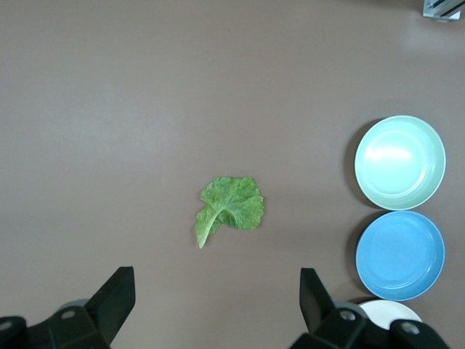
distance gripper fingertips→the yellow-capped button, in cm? This image doesn't seem to have a yellow-capped button in it.
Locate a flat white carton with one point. I don't see any flat white carton in this image.
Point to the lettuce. (229, 207)
